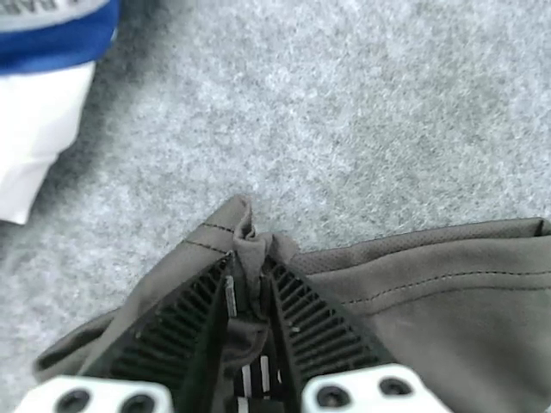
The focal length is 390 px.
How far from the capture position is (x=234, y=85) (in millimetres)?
120

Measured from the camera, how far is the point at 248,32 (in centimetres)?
11.8

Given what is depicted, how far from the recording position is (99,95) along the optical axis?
0.11 m

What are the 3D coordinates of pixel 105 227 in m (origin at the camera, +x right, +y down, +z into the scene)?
(-0.049, 0.008, 0.121)

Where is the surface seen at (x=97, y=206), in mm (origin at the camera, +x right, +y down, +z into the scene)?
(-51, 1, 120)

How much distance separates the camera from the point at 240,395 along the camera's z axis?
0.13m

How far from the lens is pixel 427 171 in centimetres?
13.7

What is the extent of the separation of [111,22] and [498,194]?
5.41 inches

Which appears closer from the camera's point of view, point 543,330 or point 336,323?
point 336,323

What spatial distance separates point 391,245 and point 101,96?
0.10 meters

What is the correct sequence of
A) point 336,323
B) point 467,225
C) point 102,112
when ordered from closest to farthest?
point 336,323, point 102,112, point 467,225

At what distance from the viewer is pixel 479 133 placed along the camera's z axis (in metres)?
0.14

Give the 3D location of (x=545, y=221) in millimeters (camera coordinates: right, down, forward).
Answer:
(100, 7, 141)

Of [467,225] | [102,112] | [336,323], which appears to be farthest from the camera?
[467,225]

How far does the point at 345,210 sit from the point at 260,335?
5.0 cm

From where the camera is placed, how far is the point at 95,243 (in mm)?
122

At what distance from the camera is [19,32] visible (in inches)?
3.26

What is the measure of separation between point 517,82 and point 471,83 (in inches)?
0.72

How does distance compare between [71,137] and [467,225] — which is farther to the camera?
[467,225]

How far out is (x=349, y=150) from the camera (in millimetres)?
130

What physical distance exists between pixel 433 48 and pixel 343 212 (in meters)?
0.06

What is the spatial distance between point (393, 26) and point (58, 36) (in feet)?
0.32
